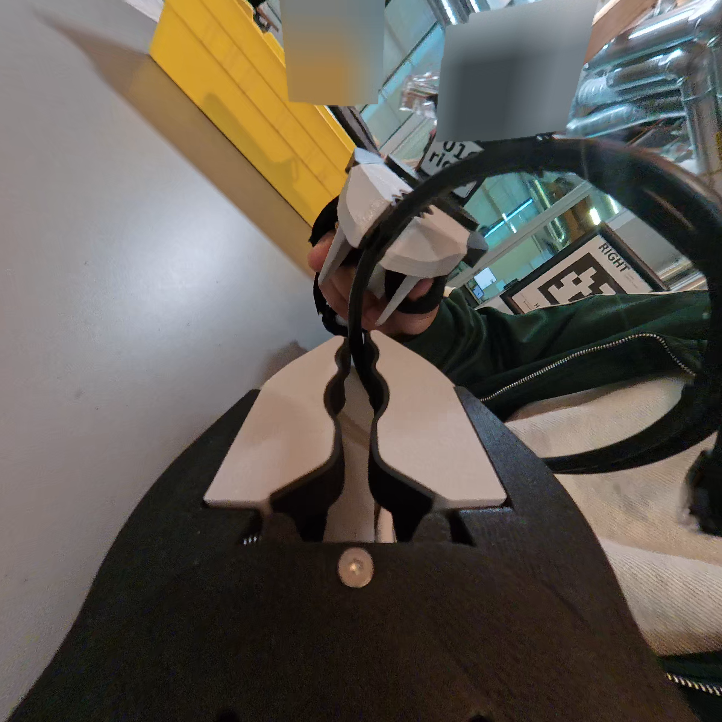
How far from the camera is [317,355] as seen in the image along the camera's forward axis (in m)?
0.111

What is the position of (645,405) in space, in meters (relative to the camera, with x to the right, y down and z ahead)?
(0.252, 0.039, 0.268)

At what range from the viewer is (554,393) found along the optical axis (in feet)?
1.088

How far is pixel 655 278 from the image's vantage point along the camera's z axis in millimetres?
776

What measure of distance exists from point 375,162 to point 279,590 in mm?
182

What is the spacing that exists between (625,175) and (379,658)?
0.331 feet

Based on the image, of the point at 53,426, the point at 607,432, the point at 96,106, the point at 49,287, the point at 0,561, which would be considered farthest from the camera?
the point at 607,432

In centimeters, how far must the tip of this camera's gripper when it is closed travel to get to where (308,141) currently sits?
33.5

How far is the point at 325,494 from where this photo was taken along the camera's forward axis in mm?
72

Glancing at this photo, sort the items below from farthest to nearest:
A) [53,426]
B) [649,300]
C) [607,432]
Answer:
[649,300] → [607,432] → [53,426]

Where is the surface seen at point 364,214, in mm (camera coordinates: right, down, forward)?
(1, -52, 107)

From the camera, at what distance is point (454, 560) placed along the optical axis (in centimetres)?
5.1

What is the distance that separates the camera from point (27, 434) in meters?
0.094

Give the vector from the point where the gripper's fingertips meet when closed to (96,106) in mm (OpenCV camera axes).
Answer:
(-181, -167, 65)

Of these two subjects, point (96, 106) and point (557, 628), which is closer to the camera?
point (557, 628)

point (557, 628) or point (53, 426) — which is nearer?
point (557, 628)

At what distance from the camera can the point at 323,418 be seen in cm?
8.4

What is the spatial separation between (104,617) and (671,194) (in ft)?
0.426

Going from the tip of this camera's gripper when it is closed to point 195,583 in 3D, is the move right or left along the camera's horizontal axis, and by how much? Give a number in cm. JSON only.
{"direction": "left", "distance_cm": 2.5}

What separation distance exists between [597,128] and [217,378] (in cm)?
430.0

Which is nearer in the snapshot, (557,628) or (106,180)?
(557,628)

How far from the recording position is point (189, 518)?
0.199ft

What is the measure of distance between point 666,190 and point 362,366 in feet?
0.333

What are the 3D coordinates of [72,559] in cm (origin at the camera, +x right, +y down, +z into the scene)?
(-8.3, 5.7, 8.7)

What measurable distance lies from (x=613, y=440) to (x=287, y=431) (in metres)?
0.313

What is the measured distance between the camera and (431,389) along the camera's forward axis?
95mm

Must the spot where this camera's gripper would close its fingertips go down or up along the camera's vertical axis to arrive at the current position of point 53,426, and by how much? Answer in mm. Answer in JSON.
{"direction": "down", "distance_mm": 31}
